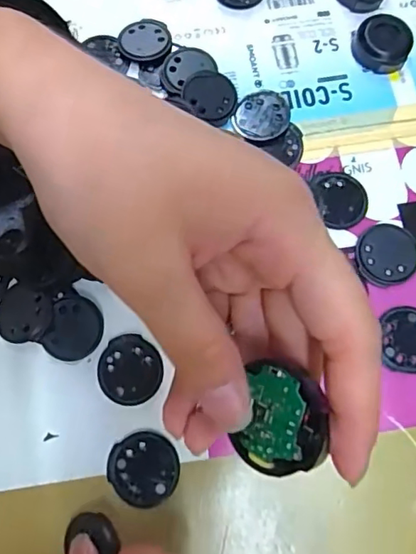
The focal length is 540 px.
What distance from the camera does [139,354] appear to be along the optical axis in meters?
0.25

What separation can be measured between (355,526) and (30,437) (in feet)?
0.47

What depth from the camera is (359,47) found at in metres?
0.28

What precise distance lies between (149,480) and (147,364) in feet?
0.16

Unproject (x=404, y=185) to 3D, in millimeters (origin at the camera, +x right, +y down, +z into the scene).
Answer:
(99, -48, 275)

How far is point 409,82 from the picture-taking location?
0.932 ft

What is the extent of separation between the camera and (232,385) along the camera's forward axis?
14.7 cm

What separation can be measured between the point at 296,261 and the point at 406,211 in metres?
0.16

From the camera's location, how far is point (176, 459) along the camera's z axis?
24.5cm

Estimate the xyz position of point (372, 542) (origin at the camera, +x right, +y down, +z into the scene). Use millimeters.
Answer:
(67, 108, 242)

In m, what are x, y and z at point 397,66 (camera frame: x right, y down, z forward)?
(0.101, -0.113, 0.283)

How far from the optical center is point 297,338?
0.16 m

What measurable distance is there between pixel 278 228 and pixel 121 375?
146 millimetres

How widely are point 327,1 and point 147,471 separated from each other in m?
0.26

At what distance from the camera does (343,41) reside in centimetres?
29.0

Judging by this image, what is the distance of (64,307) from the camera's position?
0.25 m

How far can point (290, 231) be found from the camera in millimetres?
130

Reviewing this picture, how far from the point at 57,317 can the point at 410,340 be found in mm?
162
